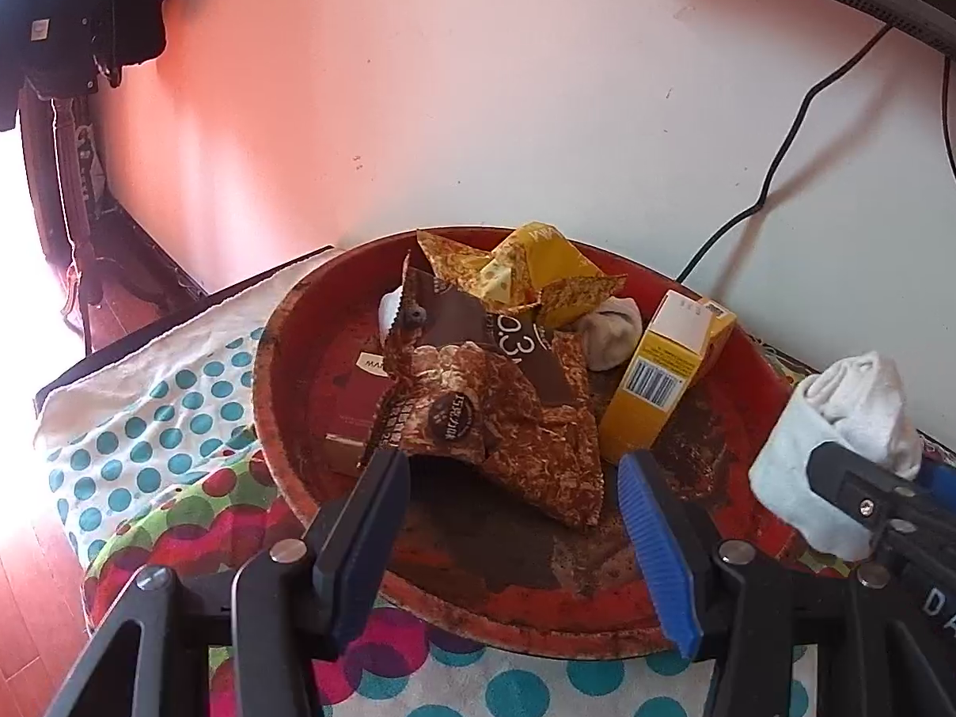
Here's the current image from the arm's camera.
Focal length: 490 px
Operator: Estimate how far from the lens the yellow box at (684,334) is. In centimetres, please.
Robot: Approximately 21.8 centimetres.
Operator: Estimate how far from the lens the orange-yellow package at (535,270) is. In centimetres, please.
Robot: Approximately 29.6 centimetres.
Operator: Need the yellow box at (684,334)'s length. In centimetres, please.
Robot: Approximately 10.1 centimetres.
